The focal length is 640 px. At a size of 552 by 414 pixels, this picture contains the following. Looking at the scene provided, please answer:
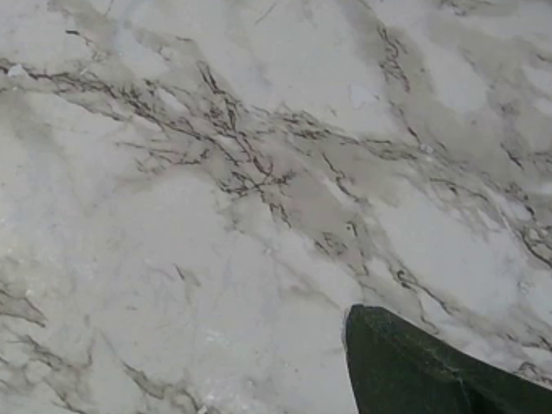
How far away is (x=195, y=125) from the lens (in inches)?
12.63

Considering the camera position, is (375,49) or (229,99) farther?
(375,49)

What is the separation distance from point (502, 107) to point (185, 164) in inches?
6.85

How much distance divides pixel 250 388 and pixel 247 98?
146 mm

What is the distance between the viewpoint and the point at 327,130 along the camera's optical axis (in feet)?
1.098

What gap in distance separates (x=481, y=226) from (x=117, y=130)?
186 millimetres

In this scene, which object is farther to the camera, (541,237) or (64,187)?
(541,237)

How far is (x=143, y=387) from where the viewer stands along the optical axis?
0.883 feet

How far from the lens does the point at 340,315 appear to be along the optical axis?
300mm

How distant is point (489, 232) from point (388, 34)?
120 mm

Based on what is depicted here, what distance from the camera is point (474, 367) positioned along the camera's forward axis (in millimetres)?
106

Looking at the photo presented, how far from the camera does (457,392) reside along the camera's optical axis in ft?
0.314

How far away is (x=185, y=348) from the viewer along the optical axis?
0.916ft

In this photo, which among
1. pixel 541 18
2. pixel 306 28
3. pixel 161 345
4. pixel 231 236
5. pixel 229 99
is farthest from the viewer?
pixel 541 18

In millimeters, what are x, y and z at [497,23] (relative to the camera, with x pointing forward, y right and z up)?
(383, 123, 102)

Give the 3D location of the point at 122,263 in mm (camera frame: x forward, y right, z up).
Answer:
(287, -70, -26)

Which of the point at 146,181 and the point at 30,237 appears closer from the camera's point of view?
the point at 30,237

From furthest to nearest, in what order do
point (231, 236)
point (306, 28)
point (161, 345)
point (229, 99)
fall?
point (306, 28)
point (229, 99)
point (231, 236)
point (161, 345)

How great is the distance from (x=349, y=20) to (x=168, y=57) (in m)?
0.104

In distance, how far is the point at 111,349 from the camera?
272 millimetres

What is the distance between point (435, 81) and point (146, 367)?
0.704ft

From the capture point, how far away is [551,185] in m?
0.350

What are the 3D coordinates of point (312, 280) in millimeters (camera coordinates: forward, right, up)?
(303, 16, -34)
